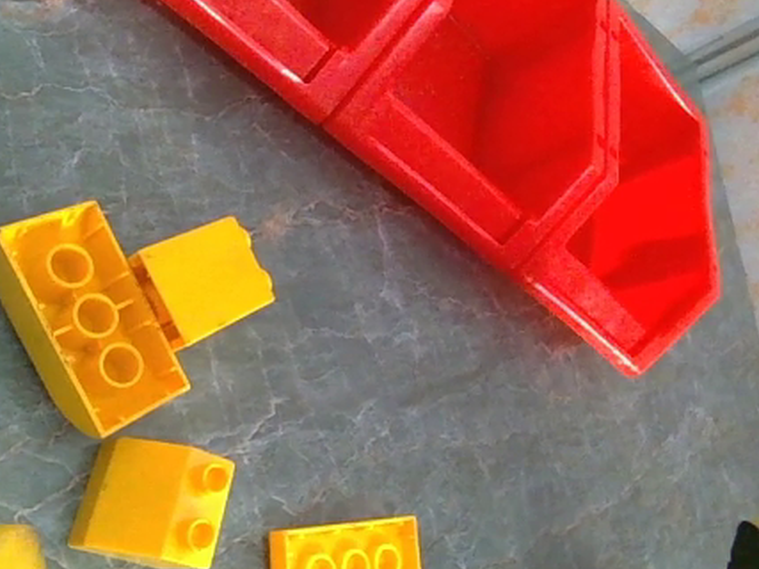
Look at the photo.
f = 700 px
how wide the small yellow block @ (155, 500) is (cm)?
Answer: roughly 4.0 centimetres
